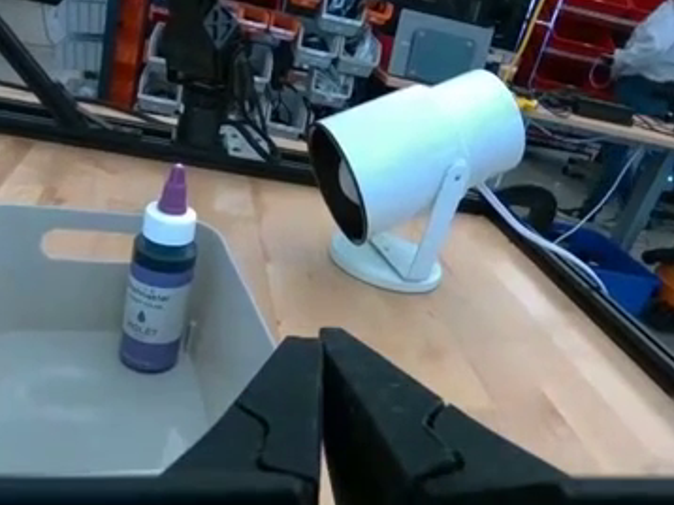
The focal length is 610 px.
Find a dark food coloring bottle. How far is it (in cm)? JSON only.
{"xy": [162, 260], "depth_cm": 31.7}
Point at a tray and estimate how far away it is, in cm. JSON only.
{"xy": [40, 409], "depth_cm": 30.8}
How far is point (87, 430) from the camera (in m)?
0.30
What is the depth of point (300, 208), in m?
0.64
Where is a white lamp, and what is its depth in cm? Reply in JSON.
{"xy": [417, 146], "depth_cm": 45.9}
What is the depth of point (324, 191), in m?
0.55
